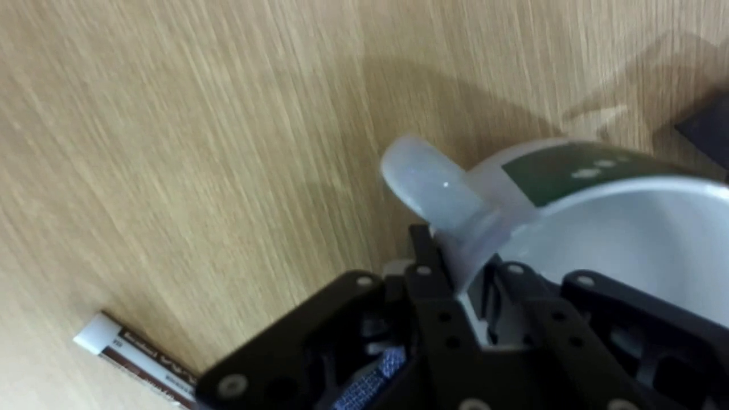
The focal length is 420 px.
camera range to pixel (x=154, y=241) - 21.4 cm.
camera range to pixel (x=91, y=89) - 18.4 cm.
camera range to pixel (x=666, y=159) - 19.7 cm.
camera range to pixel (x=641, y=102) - 18.7 cm.
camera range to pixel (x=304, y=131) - 19.1 cm.
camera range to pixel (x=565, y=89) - 18.5 cm.
